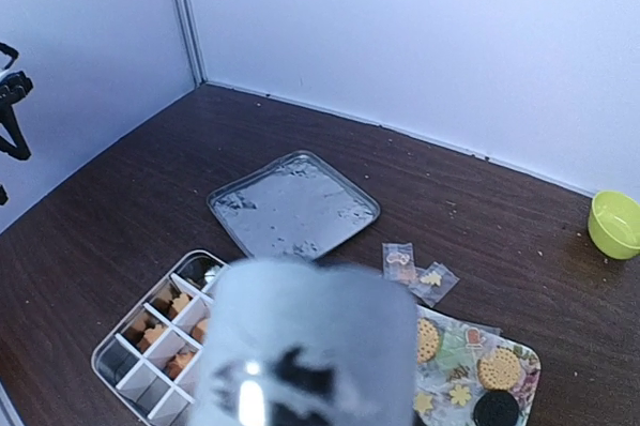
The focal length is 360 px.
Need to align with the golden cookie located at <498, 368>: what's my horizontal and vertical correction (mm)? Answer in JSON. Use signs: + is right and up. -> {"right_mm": 194, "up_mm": -206}
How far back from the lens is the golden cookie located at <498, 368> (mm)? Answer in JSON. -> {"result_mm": 294}
